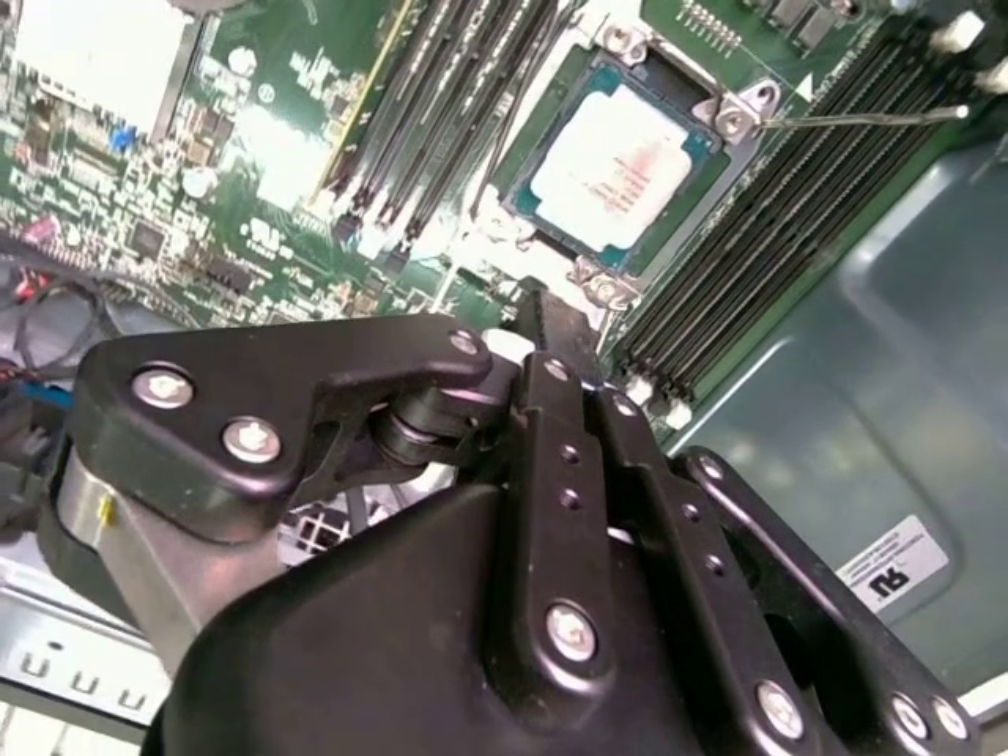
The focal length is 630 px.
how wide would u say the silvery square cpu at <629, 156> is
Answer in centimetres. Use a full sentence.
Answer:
The span of the silvery square cpu at <629, 156> from edge to edge is 4.7 cm.
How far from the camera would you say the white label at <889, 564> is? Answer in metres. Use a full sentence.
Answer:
From where the picture was taken, the white label at <889, 564> is about 0.156 m away.
